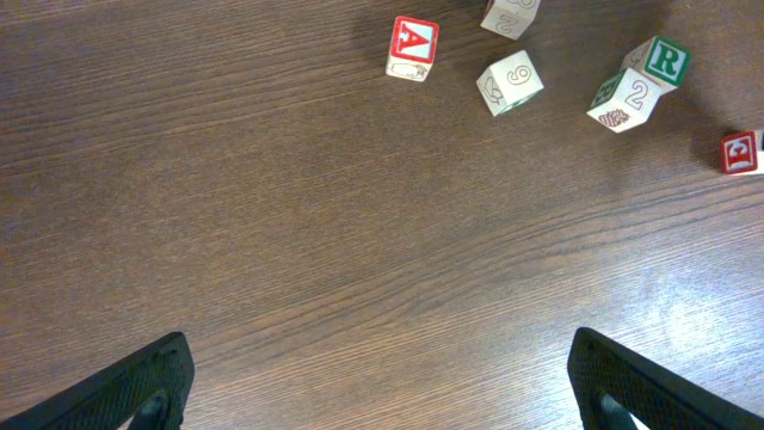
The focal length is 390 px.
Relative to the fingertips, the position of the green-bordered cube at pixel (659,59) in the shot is higher.
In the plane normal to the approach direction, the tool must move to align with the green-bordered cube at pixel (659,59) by 200 mm to the right and 52 mm up.
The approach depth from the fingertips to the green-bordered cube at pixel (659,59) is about 228 mm.
